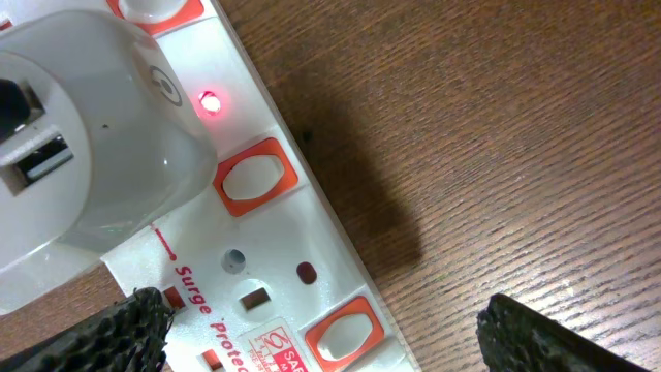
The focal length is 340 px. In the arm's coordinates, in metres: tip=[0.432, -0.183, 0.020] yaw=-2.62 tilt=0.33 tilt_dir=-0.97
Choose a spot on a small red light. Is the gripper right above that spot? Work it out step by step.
Small red light: at (210, 101)
Where the gripper would land: (327, 300)
Offset right in the picture ≈ -0.034 m
Offset up in the picture ≈ 0.058 m
Picture right, in the arm's axes = (cos(yaw), sin(yaw)) = (cos(-2.62), sin(-2.62)) = (-0.867, -0.498)
Picture up, in the arm's axes = (-sin(yaw), cos(yaw)) = (0.498, -0.867)
Move = offset right × picture right + offset up × picture up = -0.034 × (-0.867, -0.498) + 0.058 × (0.498, -0.867) = (0.058, -0.033) m
Target = tip + move = (0.432, -0.183) + (0.058, -0.033) = (0.490, -0.216) m
Length of the move = √(0.058² + (-0.033)²) = 0.067 m
Lined up (within 0.02 m)? 0.067 ≥ 0.02, so no
